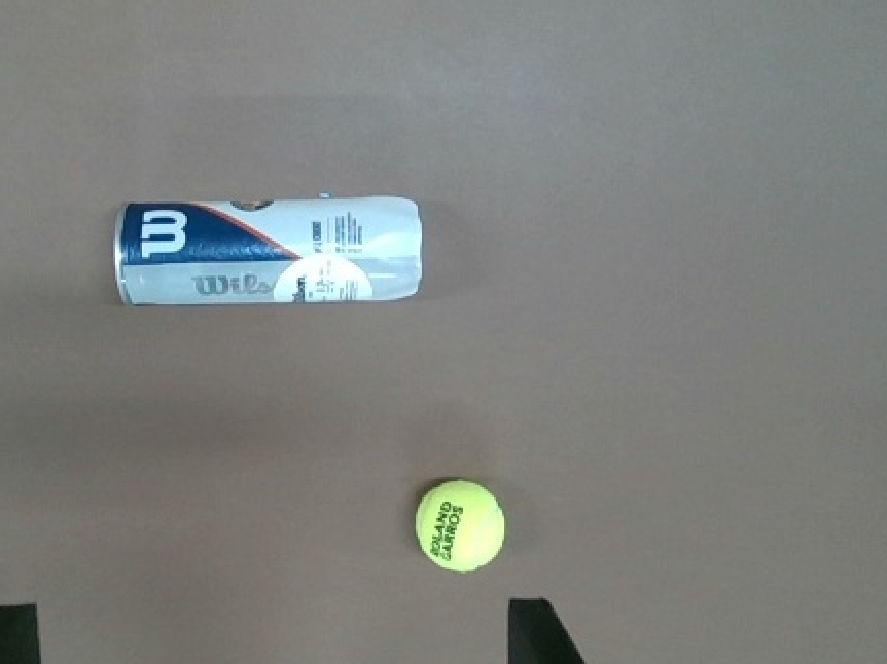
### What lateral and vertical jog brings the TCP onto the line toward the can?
0.9 cm to the right, then 6.6 cm up

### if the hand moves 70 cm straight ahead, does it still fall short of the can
no

